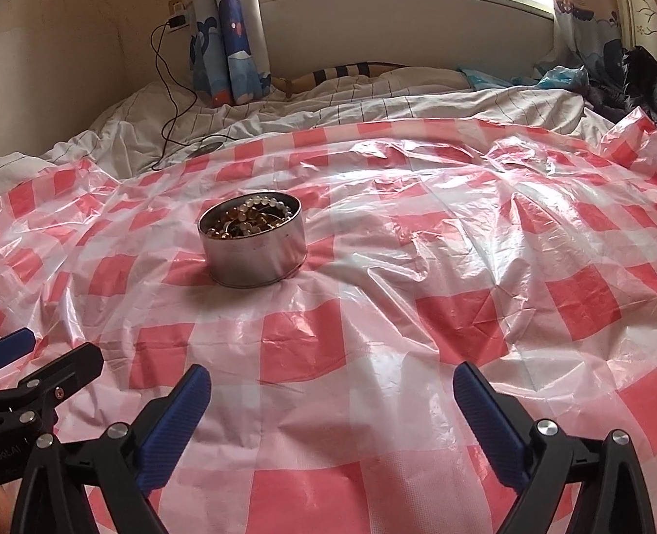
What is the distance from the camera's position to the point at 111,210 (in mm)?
428

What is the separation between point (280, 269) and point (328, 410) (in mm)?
136

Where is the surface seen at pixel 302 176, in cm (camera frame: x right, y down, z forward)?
(-3.5, -12.3, 39.6)

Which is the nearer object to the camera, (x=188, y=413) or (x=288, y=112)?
(x=188, y=413)

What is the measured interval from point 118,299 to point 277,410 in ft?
0.702

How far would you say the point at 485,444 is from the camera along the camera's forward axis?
7.4cm

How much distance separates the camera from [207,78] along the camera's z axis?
0.754m

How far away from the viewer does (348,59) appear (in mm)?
861

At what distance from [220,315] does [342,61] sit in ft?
3.283

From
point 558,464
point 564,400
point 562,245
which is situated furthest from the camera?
point 562,245

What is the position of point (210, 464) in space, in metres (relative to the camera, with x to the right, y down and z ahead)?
(-0.066, 0.108, 0.131)

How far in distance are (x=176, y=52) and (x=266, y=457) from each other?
121.5 centimetres

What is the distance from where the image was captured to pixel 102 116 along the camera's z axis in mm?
632

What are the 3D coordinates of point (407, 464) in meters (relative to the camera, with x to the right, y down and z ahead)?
(0.035, 0.087, 0.108)

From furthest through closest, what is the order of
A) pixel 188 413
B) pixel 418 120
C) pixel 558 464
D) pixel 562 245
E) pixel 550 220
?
1. pixel 418 120
2. pixel 550 220
3. pixel 562 245
4. pixel 188 413
5. pixel 558 464

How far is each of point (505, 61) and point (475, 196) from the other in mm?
1032

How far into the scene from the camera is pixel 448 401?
0.456 ft

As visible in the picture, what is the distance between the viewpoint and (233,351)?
0.185 meters

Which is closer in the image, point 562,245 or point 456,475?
point 456,475

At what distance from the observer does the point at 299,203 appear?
0.271 m

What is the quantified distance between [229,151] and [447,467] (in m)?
0.568

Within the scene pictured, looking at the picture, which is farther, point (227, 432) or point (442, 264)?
point (442, 264)

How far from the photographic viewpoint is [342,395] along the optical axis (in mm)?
151
